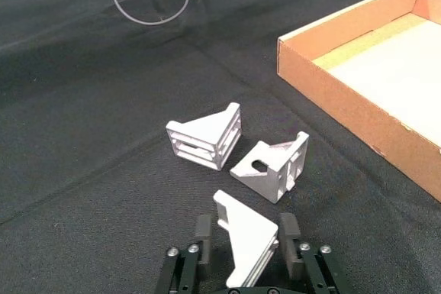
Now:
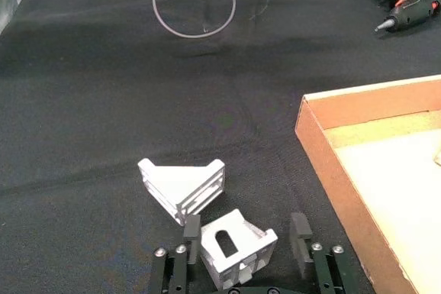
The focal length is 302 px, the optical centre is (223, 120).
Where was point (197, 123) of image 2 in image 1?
[193, 93]
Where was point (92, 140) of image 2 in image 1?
[104, 135]
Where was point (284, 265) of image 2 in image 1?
[314, 168]
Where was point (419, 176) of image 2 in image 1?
[385, 76]
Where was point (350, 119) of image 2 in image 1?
[318, 51]
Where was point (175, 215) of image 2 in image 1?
[213, 159]
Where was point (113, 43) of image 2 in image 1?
[80, 53]
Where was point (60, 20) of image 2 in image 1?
[15, 48]
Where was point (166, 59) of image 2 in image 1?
[139, 52]
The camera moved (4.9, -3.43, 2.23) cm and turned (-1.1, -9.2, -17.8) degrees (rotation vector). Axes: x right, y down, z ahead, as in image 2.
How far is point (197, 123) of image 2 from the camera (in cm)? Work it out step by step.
Match in image 1: (193, 93)
Lens distortion: small
Without the rotation = (193, 93) rotated by (1.1, 9.2, 17.8) degrees = (251, 87)
Shift in x = 251 - 197 = 54 px
Pixels from centre = 251 - 223 = 28 px
Depth = (focal length × move right - pixels from centre × move ahead) / shift = (302 × 4.9 - 28 × 2.23) / 54 = (1479.8 - 62.44) / 54 = 1417.36 / 54 = 26.2 cm
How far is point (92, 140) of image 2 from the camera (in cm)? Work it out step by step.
Match in image 1: (104, 135)
Lens distortion: small
Without the rotation = (104, 135) rotated by (1.1, 9.2, 17.8) degrees = (158, 101)
Shift in x = 158 - 92 = 66 px
Pixels from centre = 158 - 223 = -65 px
Depth = (focal length × move right - pixels from centre × move ahead) / shift = (302 × 4.9 - (-65) × 2.23) / 66 = (1479.8 - (-144.95)) / 66 = 1624.75 / 66 = 24.6 cm
